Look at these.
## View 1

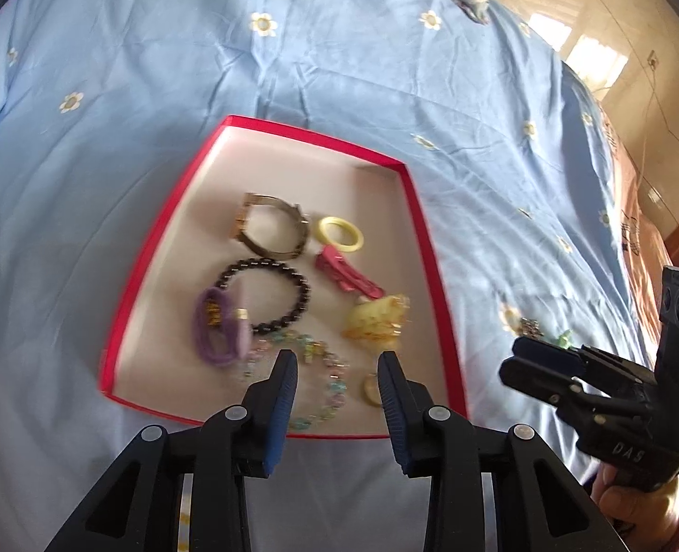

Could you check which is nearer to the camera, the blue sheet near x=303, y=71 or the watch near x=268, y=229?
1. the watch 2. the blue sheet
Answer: 1.
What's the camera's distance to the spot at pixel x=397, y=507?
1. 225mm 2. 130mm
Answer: 2.
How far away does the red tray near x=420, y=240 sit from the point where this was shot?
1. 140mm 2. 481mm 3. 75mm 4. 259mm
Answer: 4.
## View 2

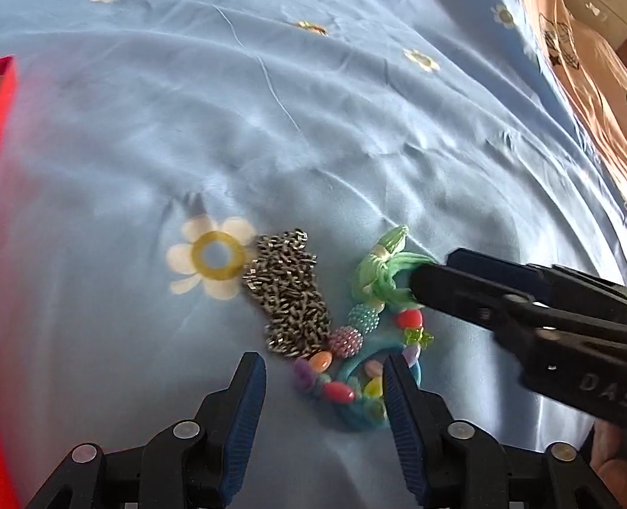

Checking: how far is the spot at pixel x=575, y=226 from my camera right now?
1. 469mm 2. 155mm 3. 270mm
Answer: 3.
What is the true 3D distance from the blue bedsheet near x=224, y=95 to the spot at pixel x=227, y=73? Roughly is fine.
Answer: 23mm
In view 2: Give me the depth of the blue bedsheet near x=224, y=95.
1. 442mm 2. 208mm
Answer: 2.
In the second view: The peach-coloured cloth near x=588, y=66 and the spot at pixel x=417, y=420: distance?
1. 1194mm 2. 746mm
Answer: 1.
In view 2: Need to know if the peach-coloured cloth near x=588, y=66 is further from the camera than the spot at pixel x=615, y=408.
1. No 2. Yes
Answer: 2.
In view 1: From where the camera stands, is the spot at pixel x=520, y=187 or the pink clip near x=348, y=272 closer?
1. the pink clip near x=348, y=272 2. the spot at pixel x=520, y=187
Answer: 1.
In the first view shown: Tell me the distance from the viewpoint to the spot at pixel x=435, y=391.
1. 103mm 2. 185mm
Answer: 2.
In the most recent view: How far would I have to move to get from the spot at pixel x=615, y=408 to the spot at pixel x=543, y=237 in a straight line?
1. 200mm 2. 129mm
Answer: 1.
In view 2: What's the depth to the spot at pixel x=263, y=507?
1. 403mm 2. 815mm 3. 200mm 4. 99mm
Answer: 4.
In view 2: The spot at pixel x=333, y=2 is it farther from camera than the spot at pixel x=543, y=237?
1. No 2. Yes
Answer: 2.
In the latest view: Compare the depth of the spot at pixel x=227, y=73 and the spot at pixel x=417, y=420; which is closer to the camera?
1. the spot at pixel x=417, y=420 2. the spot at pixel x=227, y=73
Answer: 1.
